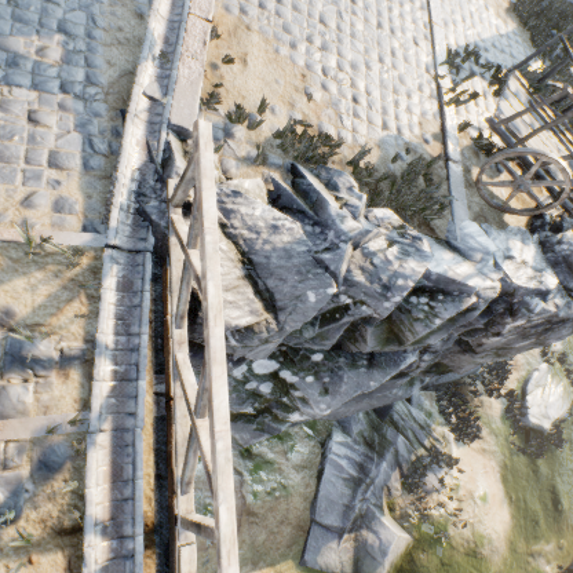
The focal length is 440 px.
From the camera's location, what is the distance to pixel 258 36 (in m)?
5.58

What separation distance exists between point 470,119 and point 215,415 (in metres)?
6.69

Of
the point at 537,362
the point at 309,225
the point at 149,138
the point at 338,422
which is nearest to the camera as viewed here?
the point at 149,138

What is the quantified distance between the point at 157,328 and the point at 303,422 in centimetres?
782

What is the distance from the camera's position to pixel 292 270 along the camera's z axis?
15.3ft

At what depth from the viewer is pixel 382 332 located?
20.4 ft

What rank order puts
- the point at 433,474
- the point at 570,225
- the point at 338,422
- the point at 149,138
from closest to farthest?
the point at 149,138
the point at 570,225
the point at 338,422
the point at 433,474

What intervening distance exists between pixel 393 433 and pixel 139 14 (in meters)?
11.4

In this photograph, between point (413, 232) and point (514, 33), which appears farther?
point (514, 33)

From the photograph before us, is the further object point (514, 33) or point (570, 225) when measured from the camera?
point (514, 33)

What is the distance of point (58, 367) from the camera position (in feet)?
11.5

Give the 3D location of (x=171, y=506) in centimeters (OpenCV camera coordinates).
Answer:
(-90, 170, 357)

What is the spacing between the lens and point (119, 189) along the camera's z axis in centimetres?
405

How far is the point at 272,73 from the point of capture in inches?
217

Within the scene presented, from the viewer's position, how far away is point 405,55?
6894 mm

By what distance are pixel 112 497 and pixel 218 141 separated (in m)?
3.58

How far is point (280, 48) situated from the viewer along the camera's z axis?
18.7 feet

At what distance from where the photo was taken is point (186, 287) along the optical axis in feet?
11.7

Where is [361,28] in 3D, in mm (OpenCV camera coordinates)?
(1166, -4033, 6596)

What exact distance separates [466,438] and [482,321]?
31.5 ft

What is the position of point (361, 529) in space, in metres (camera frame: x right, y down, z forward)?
(1.91, 6.15, 11.78)

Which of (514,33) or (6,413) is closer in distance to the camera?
(6,413)

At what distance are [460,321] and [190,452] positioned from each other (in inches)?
172
